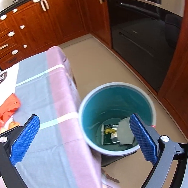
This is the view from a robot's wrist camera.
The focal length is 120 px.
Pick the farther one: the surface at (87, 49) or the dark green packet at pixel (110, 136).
the surface at (87, 49)
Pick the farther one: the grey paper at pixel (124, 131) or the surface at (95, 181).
the grey paper at pixel (124, 131)
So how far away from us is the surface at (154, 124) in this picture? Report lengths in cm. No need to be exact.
28 cm
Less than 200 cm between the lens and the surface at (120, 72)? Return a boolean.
true
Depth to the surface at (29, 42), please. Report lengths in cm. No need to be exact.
106 cm
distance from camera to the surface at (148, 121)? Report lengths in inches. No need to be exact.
13 in
